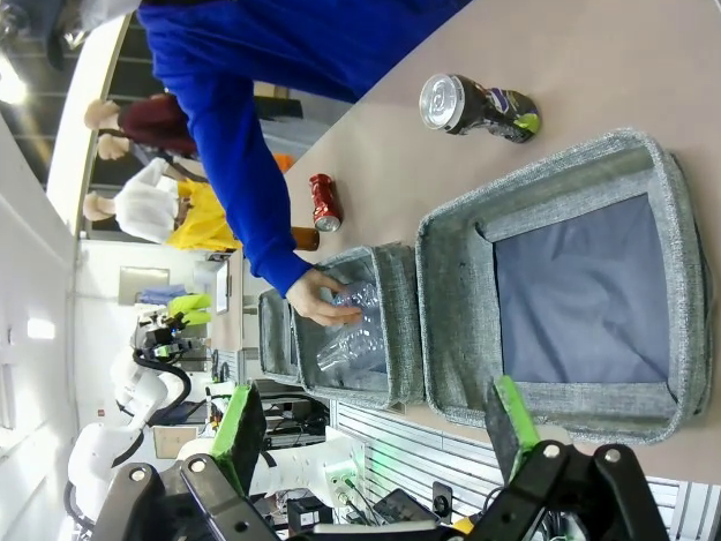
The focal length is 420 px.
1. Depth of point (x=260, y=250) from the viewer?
around 0.638 meters
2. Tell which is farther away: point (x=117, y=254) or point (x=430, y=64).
point (x=117, y=254)
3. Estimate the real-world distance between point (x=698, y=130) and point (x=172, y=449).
around 3.364 meters
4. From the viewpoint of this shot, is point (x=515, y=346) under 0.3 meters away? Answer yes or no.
no
